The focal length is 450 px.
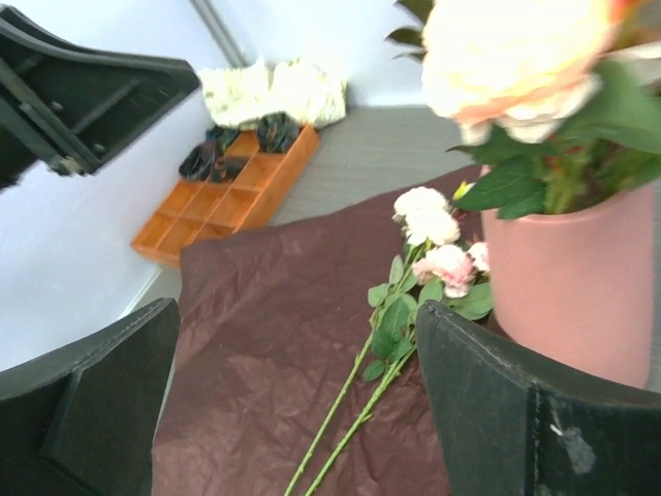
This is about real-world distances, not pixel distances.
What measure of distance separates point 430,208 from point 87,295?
0.658 meters

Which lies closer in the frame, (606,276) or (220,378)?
(606,276)

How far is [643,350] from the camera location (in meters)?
0.367

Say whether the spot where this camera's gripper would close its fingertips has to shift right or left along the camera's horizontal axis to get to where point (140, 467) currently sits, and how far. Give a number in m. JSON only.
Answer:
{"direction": "left", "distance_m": 0.038}

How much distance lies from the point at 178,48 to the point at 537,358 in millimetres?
956

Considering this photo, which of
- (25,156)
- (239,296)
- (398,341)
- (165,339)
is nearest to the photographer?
(165,339)

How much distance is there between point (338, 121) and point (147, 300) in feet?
1.665

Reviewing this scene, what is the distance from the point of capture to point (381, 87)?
0.856m

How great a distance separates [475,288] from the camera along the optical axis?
51.9cm

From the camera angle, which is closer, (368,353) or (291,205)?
(368,353)

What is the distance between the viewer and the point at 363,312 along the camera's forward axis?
1.954 feet

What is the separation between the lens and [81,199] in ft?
2.584

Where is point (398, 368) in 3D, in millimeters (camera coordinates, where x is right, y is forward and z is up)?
(76, 514, -137)

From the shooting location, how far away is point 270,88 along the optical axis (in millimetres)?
899

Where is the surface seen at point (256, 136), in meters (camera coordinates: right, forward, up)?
(-0.142, 0.850, 0.212)

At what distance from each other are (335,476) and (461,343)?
1.411 ft

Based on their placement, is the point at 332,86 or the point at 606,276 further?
the point at 332,86

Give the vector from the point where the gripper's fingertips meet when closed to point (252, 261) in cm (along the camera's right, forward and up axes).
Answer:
(-11.2, 55.5, -0.2)

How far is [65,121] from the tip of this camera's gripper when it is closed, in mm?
191

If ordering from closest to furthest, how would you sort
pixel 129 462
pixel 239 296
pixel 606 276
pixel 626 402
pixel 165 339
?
pixel 626 402 < pixel 129 462 < pixel 165 339 < pixel 606 276 < pixel 239 296

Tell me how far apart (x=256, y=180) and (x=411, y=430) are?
545 millimetres

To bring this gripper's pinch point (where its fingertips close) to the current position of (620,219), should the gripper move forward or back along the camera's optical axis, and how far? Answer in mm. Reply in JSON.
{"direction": "forward", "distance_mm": 100}

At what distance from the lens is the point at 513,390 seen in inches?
3.24

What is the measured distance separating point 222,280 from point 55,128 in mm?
470

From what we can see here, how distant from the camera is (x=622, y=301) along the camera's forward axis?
0.299m

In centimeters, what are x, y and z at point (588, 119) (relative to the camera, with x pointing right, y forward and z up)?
(7.8, 14.1, 3.9)

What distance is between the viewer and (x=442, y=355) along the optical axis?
4.85 inches
